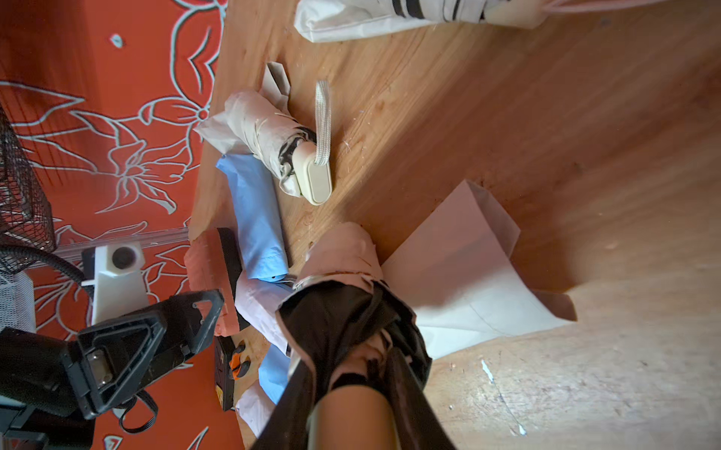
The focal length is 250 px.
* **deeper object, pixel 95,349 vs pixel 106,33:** pixel 106,33
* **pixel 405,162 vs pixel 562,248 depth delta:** 2.4 in
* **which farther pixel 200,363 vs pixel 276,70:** pixel 200,363
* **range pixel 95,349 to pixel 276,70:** 12.2 in
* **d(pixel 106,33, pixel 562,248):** 24.0 in
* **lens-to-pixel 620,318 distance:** 4.5 in
